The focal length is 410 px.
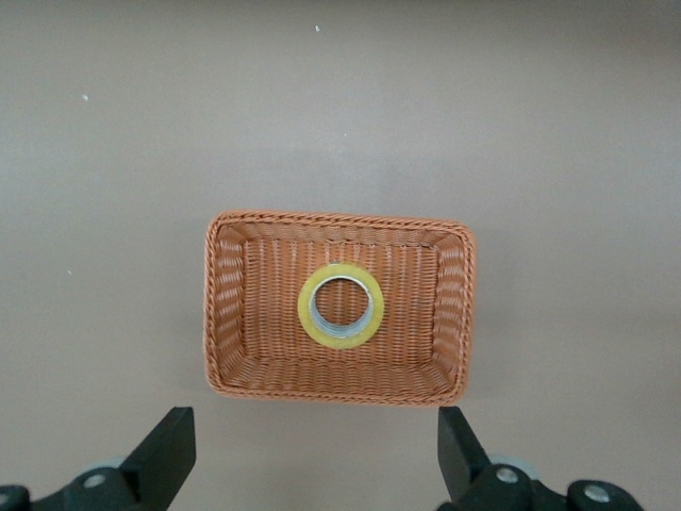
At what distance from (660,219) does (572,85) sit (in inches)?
8.96

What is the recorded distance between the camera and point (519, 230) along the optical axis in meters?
0.582

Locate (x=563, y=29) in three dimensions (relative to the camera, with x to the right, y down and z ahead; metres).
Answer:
(0.299, -0.315, 0.557)

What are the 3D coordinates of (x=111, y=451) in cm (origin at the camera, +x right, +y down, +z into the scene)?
(-34.8, 28.7, 61.1)

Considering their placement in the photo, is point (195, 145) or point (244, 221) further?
point (195, 145)

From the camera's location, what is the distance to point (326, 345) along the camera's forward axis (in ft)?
1.779

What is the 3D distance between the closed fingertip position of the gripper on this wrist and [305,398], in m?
0.395

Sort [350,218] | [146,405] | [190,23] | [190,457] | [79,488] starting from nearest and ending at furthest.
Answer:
1. [79,488]
2. [190,457]
3. [350,218]
4. [190,23]
5. [146,405]

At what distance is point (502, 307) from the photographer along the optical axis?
59.3cm

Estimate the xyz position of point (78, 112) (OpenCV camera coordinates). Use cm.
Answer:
(-36.8, -20.5, 56.6)

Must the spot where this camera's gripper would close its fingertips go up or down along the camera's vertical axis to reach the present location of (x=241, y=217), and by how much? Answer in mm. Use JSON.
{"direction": "up", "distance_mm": 116}

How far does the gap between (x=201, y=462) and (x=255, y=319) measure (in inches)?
9.26

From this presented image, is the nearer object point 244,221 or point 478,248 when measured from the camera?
point 244,221

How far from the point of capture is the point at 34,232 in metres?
0.581

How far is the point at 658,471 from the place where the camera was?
0.615 meters

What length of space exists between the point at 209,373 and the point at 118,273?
0.202m

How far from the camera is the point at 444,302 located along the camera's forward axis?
57.0 cm

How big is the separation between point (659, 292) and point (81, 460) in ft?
2.906

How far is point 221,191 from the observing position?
1.893ft

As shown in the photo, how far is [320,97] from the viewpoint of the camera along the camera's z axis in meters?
0.565

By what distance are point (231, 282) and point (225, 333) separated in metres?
0.069

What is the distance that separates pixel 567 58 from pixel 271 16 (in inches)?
16.08

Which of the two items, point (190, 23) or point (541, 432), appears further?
point (541, 432)

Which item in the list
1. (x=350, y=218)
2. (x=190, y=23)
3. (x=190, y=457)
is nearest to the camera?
(x=190, y=457)

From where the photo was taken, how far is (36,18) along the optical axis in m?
0.555

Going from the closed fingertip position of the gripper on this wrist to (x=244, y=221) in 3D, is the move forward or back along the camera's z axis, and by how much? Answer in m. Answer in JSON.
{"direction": "forward", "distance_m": 0.359}

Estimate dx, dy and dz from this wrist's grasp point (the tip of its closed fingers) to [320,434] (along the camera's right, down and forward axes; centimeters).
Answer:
(-2.4, 19.7, 44.5)
